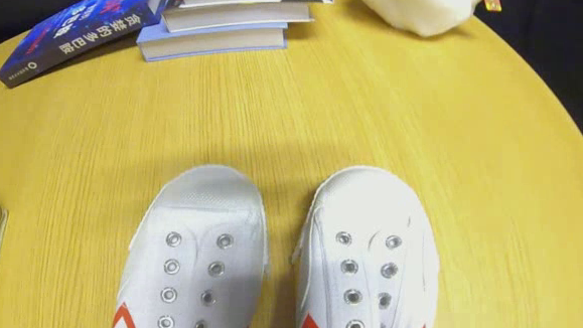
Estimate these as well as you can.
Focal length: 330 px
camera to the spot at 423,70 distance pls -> 12.9 inches.
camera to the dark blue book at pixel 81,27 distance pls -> 12.5 inches.
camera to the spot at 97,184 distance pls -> 9.7 inches.
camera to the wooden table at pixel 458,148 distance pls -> 10.4 inches.
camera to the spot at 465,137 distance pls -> 10.7 inches.
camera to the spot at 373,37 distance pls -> 14.3 inches.
